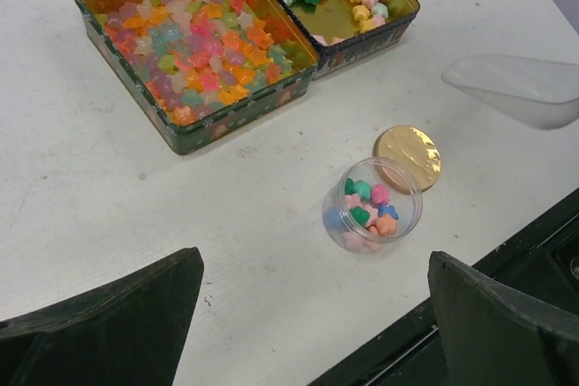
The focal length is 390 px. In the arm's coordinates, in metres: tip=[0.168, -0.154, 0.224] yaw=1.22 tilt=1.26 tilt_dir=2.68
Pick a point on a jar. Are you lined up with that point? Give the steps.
Jar: pixel (335, 229)
Going straight down, the gripper lands at: (241, 312)
Error right in the image ≈ 0.083 m
Error up in the image ≈ 0.084 m
Image right, in the arm's axes = (cos(yaw), sin(yaw)) = (cos(1.22), sin(1.22)) = (0.344, 0.939)
Image up, in the arm's axes = (-sin(yaw), cos(yaw)) = (-0.939, 0.344)
Move = error right × image right + error up × image up = 0.083 × (0.344, 0.939) + 0.084 × (-0.939, 0.344) = (-0.050, 0.107) m
Goal = tip + move = (0.168, -0.154) + (-0.050, 0.107) = (0.118, -0.047) m
Length of the move = √((-0.050)² + 0.107²) = 0.118 m
Lined up (within 0.02 m)? 0.118 ≥ 0.02, so no
